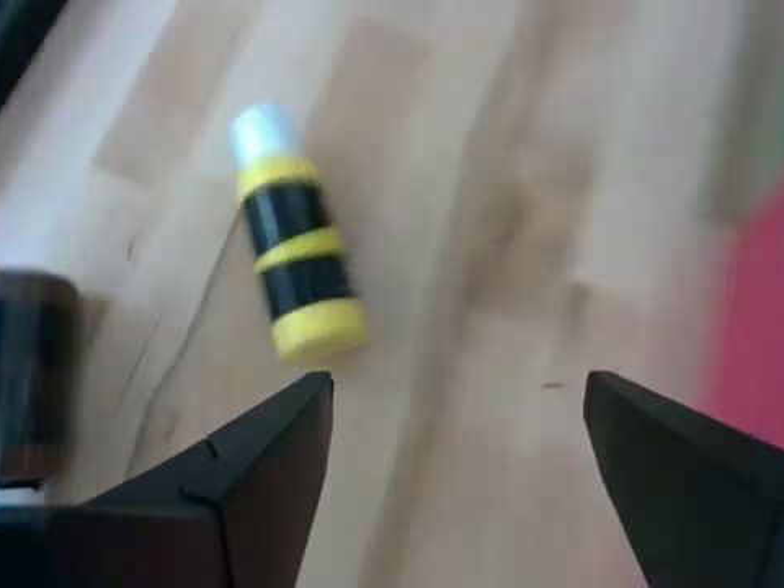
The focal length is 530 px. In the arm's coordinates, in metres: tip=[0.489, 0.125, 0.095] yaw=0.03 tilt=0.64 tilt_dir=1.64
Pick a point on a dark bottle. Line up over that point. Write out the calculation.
Dark bottle: at (8, 376)
Spot straight below the gripper: (449, 423)
Error right in the image ≈ -0.159 m
Error up in the image ≈ 0.016 m
Image right, in the arm's axes = (cos(yaw), sin(yaw)) = (cos(0.03), sin(0.03)) = (1.000, 0.030)
Image up, in the arm's axes = (-sin(yaw), cos(yaw)) = (-0.030, 1.000)
Move = error right * image right + error up * image up = -0.159 * (1.000, 0.030) + 0.016 * (-0.030, 1.000) = (-0.159, 0.011) m
Goal = tip + move = (0.489, 0.125) + (-0.159, 0.011) = (0.330, 0.136) m
Length of the move = sqrt((-0.159)^2 + 0.011^2) = 0.159 m
Lined up to begin with (within 0.02 m)? 0.159 >= 0.02, so no
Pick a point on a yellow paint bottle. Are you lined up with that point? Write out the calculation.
Yellow paint bottle: at (296, 260)
Spot straight below the gripper: (449, 423)
Error right in the image ≈ -0.056 m
Error up in the image ≈ 0.057 m
Image right, in the arm's axes = (cos(yaw), sin(yaw)) = (cos(0.03), sin(0.03)) = (1.000, 0.030)
Image up, in the arm's axes = (-sin(yaw), cos(yaw)) = (-0.030, 1.000)
Move = error right * image right + error up * image up = -0.056 * (1.000, 0.030) + 0.057 * (-0.030, 1.000) = (-0.058, 0.055) m
Goal = tip + move = (0.489, 0.125) + (-0.058, 0.055) = (0.431, 0.180) m
Length of the move = sqrt((-0.058)^2 + 0.055^2) = 0.080 m
Lined up (within 0.02 m)? 0.080 >= 0.02, so no
